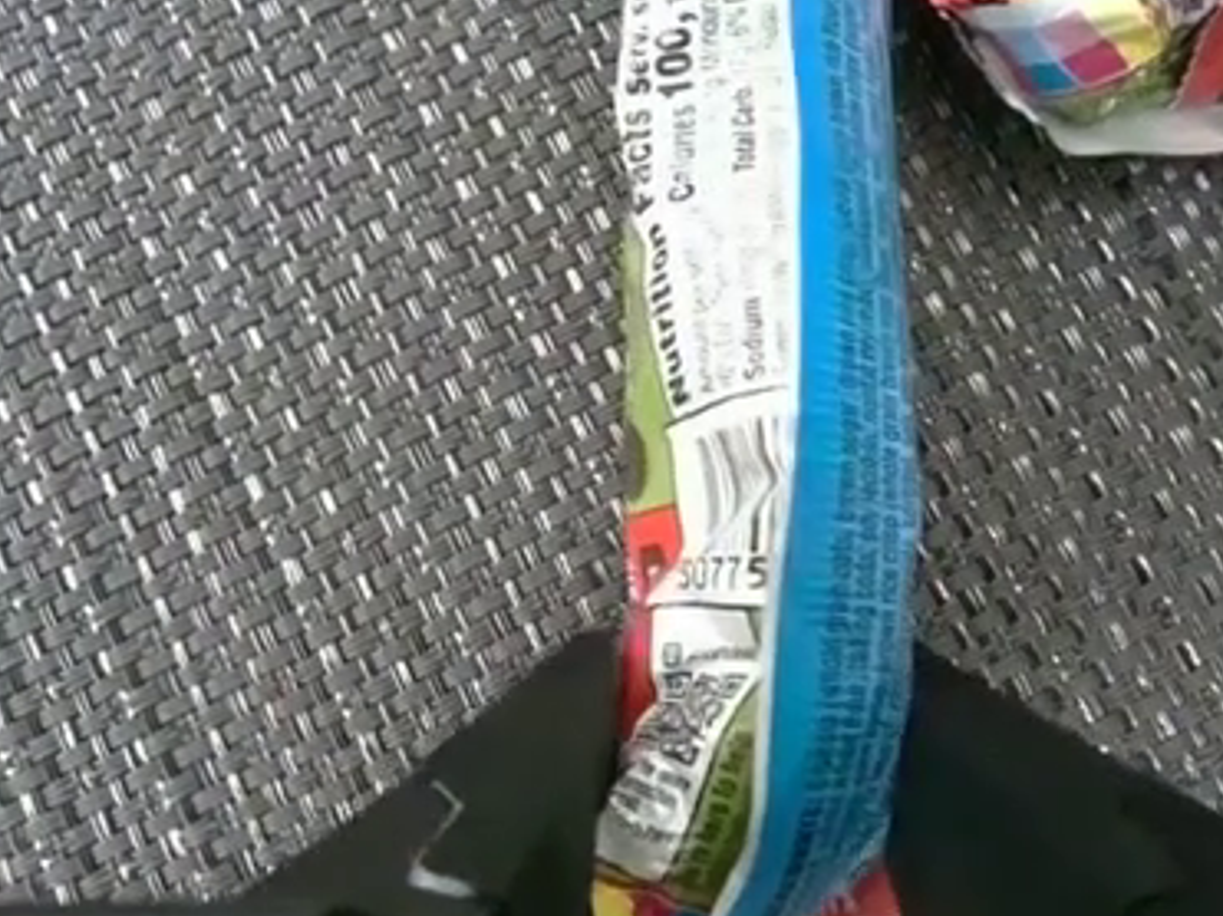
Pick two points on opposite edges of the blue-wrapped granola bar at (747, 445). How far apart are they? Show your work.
Real size ≈ 2.3 cm
Endpoints: (641, 442), (914, 450)
Size in pixels = √((914 − 641)² + (450 − 442)²) = 273 px
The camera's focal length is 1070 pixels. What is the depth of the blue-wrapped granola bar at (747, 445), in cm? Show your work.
Depth = focal length × real size / size in pixels = 1070 × 2.3 / 273 = 9.0 cm
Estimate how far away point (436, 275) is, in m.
0.123
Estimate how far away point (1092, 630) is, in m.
0.116
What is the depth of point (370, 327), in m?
0.122
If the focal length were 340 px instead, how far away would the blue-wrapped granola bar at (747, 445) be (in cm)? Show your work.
Depth = focal length × real size / size in pixels = 340 × 2.3 / 273 = 2.9 cm
